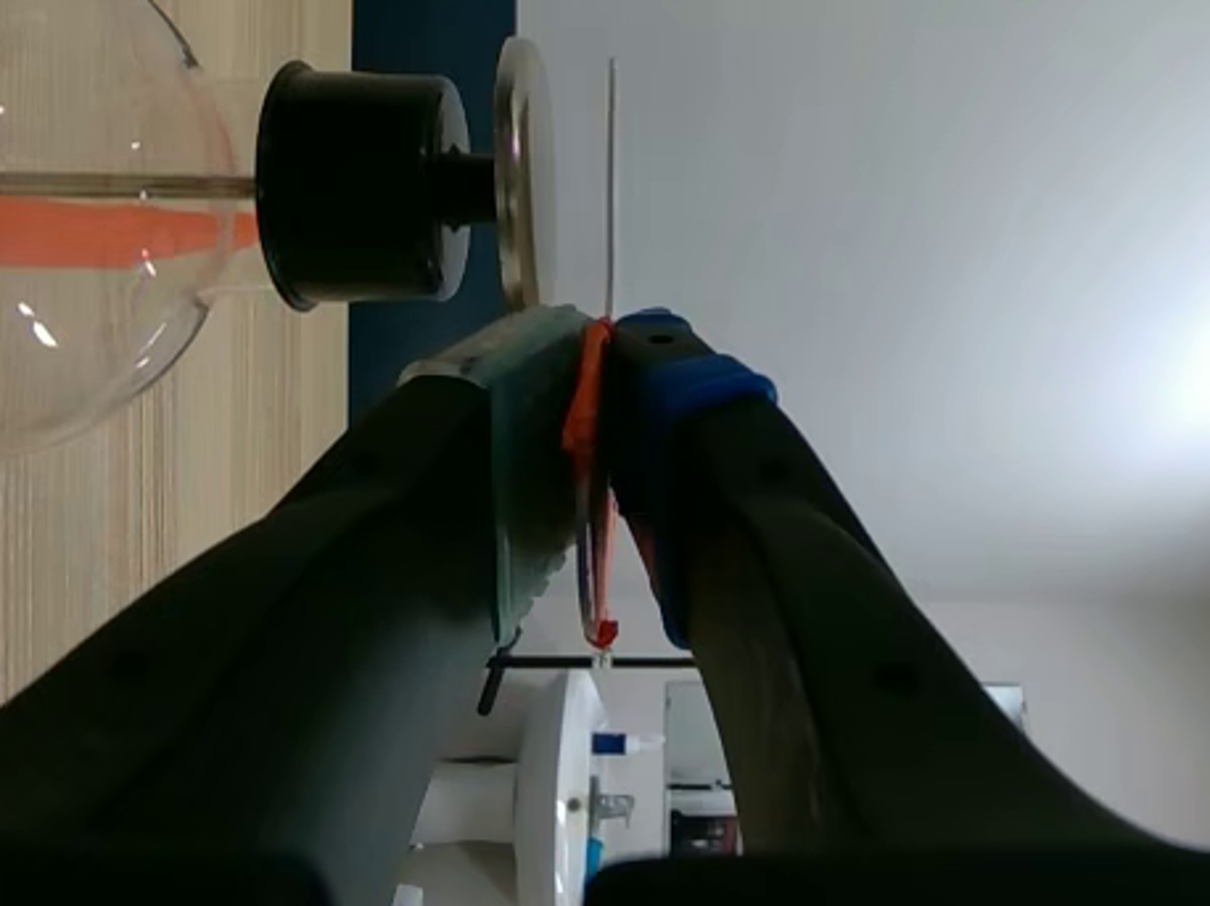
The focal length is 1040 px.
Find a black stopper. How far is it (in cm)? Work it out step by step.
Location: (368, 178)
Endpoints: (376, 75), (376, 299)
Size in pixels = 299 - 75 = 224 px
Real size ≈ 3.4 cm
Distance from the camera = focal length * real size / size in pixels = 1040 * 3.4 / 224 = 15.8 cm
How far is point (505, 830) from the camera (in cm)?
216.3
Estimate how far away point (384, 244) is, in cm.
15.3
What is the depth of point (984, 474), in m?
2.057
